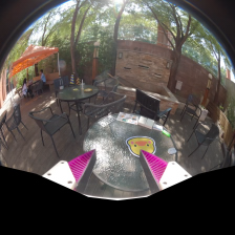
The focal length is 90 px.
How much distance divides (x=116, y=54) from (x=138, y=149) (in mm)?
4267

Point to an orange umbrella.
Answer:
(32,58)

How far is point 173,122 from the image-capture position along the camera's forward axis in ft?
7.320

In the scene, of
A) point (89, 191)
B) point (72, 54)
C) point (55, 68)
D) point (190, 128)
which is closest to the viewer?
point (89, 191)

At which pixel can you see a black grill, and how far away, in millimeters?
[149,102], 1296 millimeters

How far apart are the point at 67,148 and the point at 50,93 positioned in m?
3.132

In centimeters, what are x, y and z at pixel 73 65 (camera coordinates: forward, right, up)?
(350.2, -208.4, 246.5)

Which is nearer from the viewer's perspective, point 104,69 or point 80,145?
point 80,145

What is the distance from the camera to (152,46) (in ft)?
9.801

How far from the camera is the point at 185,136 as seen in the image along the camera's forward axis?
5.935ft

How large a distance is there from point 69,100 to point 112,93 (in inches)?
30.65

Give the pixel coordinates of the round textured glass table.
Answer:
[105, 136]

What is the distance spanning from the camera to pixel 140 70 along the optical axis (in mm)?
3759

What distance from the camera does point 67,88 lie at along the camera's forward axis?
5.248 ft

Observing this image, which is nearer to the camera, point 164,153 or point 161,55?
point 164,153

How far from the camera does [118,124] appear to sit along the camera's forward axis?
850 millimetres

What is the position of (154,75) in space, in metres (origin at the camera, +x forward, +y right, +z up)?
(3.669, 1.710, 1.945)

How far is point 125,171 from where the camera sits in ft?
1.603

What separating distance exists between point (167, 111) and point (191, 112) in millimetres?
1419

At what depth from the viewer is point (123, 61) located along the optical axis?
3698 mm
